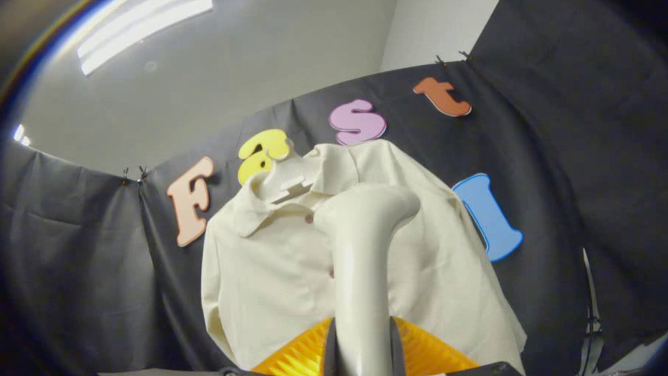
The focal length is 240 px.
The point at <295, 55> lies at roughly 189.6 centimetres from the camera.
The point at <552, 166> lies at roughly 59.8 centimetres from the camera.
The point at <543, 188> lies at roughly 57.3 centimetres from the camera.
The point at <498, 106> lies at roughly 78.5 centimetres from the camera.
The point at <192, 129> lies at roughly 206.9 centimetres from the camera.
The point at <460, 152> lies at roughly 74.1 centimetres from the camera.
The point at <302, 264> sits 32.1 centimetres from the camera.
